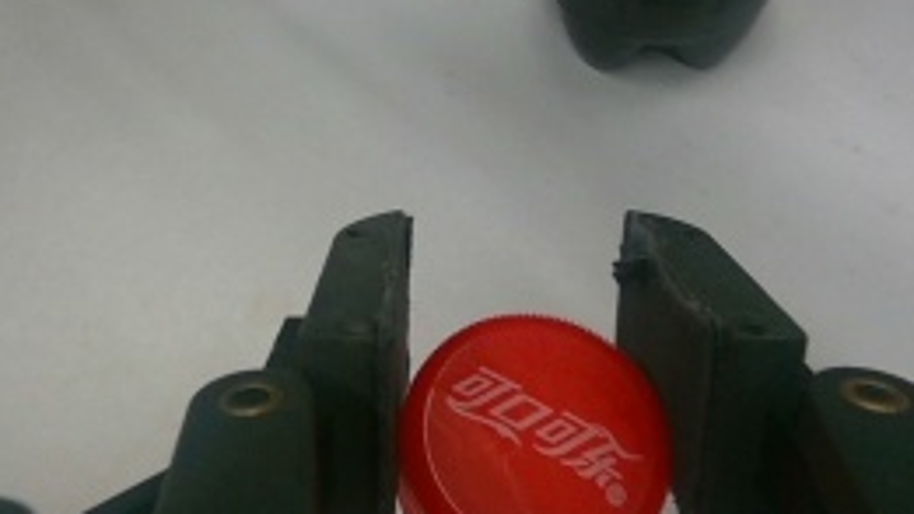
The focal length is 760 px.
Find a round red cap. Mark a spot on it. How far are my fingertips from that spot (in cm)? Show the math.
Where the fingertips would meet: at (506, 274), depth ≈ 11.2 cm
Round red cap: at (534, 442), depth ≈ 7.0 cm
Forward = object depth − fingertip depth = 7.0 − 11.2 = -4.2 cm
Right of the fingertips ≈ -0.1 cm
Down from the fingertips ≈ 1.3 cm
Total distance = √(forward² + right² + down²) = √((-4.2)² + (-0.1)² + 1.3²) = 4.4 cm
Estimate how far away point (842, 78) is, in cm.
19.1
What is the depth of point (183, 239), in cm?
19.5
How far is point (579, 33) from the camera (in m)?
0.191
